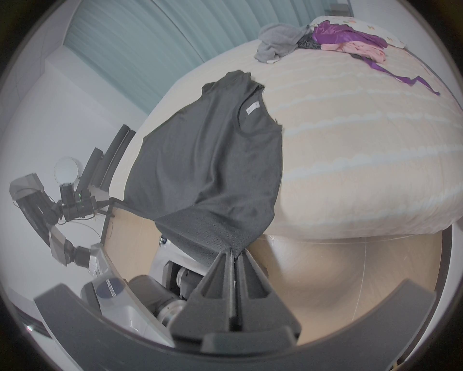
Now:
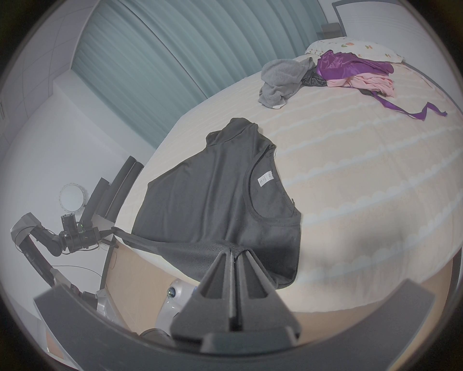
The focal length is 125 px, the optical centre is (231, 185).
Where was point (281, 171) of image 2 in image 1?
[267, 103]
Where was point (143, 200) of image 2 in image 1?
[139, 153]
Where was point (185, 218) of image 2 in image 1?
[178, 151]
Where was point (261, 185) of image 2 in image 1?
[249, 113]
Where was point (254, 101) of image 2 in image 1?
[250, 59]
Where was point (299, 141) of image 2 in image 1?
[286, 83]
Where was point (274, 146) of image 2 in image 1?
[263, 86]
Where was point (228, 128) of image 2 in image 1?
[223, 79]
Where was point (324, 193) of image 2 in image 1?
[304, 114]
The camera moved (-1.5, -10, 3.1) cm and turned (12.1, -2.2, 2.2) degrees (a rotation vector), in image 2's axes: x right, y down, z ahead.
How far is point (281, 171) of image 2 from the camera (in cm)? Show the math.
In image 1: (267, 103)
Lens distortion: too large to triangulate
Depth ≈ 23.2 cm
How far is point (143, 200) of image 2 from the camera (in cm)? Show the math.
In image 1: (139, 153)
Lens distortion: too large to triangulate
Depth ≈ 53.2 cm
